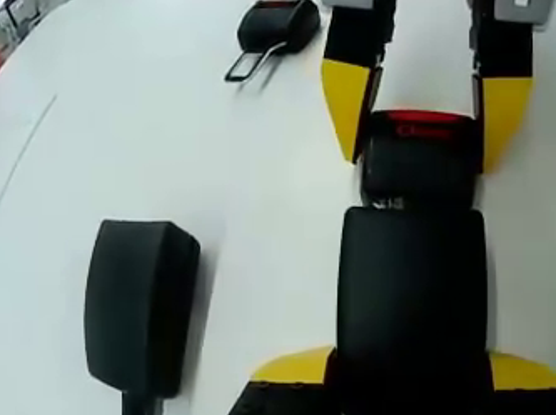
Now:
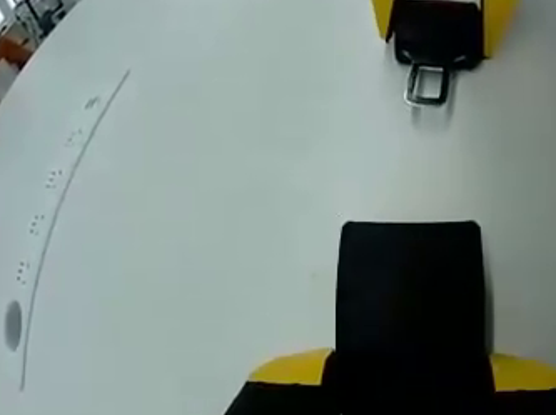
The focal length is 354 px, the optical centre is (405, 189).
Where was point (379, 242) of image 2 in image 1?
moved
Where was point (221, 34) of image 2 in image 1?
[120, 60]
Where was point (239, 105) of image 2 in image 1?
[110, 122]
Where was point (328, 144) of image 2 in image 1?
[149, 153]
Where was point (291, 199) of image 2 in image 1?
[117, 196]
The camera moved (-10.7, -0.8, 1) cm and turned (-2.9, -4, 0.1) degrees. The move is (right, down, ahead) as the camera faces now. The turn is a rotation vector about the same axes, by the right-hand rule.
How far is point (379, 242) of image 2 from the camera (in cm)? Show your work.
Same point in image 1: it moved, so can't triangulate
Depth ≈ 11.5 cm
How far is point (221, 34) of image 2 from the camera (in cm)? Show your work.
Same point in image 1: (120, 60)
Lens distortion: too large to triangulate
Depth ≈ 24.7 cm
